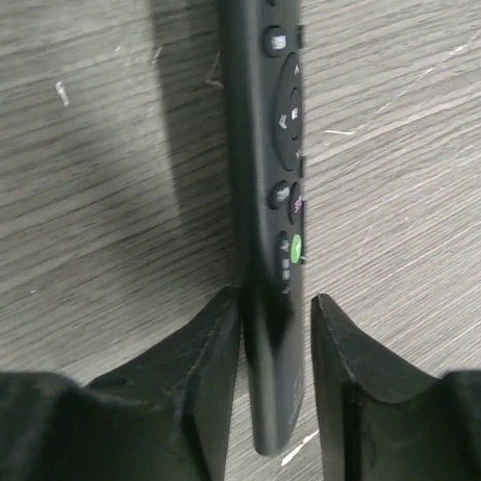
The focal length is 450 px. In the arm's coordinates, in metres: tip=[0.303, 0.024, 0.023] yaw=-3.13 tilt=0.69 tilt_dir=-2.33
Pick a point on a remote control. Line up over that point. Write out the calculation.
Remote control: pixel (260, 30)
Spot straight below the gripper: (274, 302)
Offset right in the picture: about -0.007 m
Offset up in the picture: about 0.080 m
Picture right, in the arm's axes = (cos(yaw), sin(yaw)) = (cos(-3.13), sin(-3.13)) = (-1.000, -0.012)
Picture up, in the arm's axes = (-sin(yaw), cos(yaw)) = (0.012, -1.000)
Move = offset right * picture right + offset up * picture up = -0.007 * (-1.000, -0.012) + 0.080 * (0.012, -1.000) = (0.008, -0.080) m
Target = tip + move = (0.303, 0.024) + (0.008, -0.080) = (0.311, -0.056) m
Distance to move = sqrt(0.008^2 + (-0.080)^2) = 0.080 m
Lined up before the move (within 0.02 m)? 0.080 >= 0.02, so no
